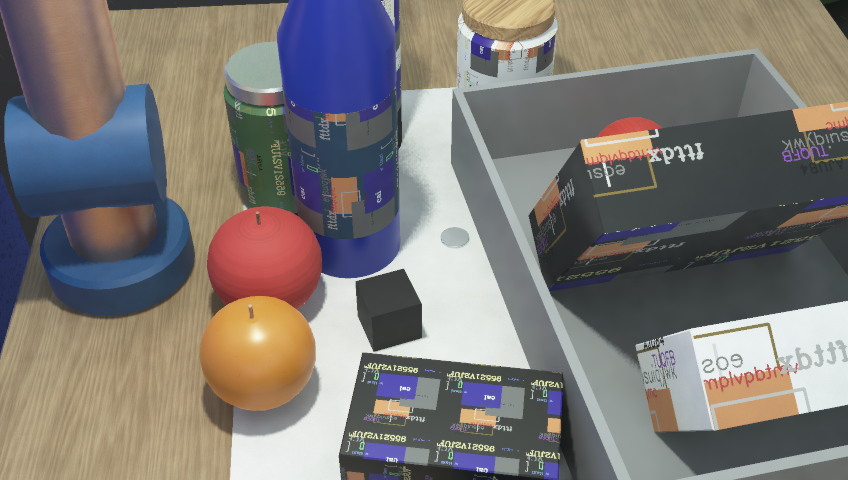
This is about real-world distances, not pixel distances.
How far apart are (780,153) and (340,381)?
0.317 m

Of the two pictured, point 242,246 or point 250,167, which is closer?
point 242,246

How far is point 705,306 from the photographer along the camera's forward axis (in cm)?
72.4

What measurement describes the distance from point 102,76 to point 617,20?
0.561 meters

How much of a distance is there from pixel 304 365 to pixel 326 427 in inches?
1.84

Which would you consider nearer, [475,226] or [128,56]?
[475,226]

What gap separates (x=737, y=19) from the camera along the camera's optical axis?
1017 millimetres

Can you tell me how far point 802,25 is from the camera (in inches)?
39.69

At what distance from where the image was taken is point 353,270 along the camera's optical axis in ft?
2.442

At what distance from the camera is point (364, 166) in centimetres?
68.1

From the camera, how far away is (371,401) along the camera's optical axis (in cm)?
59.0

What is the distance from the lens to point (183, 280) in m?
0.744

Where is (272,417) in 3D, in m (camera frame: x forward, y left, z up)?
(0.658, 0.098, -0.115)

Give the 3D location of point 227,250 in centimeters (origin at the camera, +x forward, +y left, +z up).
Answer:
(67.7, 13.1, -0.7)

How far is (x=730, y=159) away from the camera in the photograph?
0.615 metres

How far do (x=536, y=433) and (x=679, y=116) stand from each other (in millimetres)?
389

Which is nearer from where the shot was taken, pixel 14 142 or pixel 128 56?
pixel 14 142
